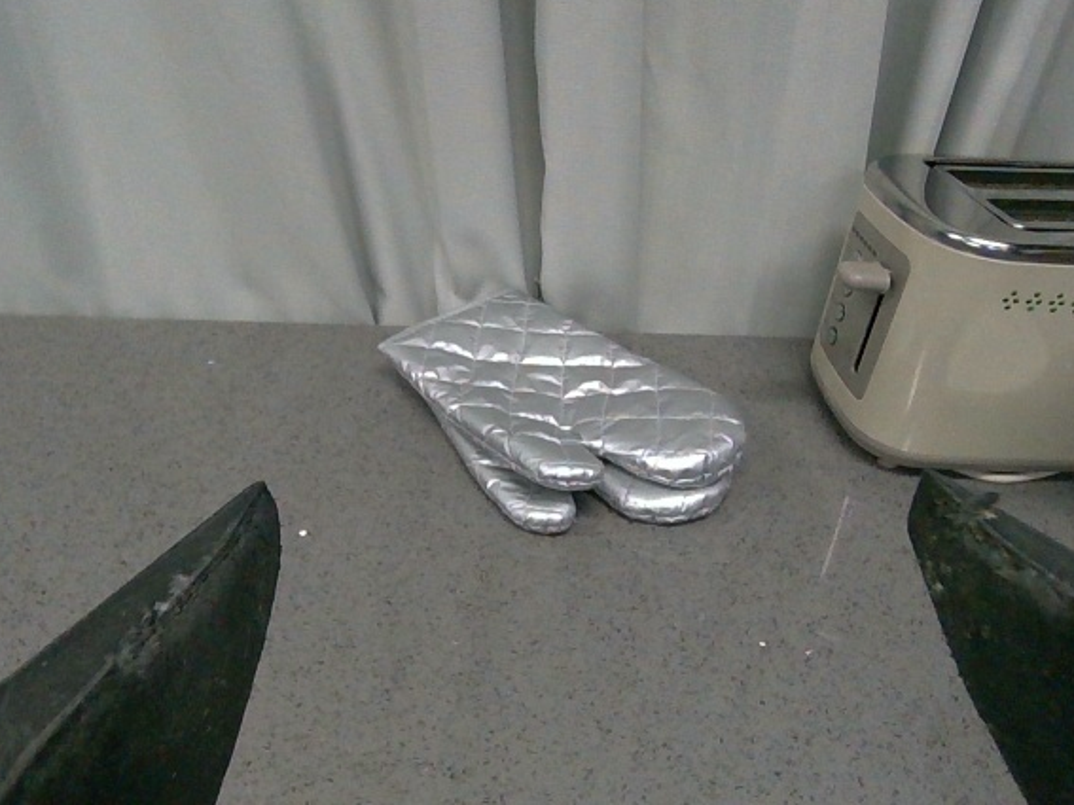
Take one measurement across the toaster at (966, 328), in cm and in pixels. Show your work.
Physical size ≈ 22.6 cm
Edges: (966, 160), (966, 470)
Size in the image = 470 − 160 = 310 px
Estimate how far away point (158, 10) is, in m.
0.551
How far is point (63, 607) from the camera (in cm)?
41.8
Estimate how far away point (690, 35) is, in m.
0.555
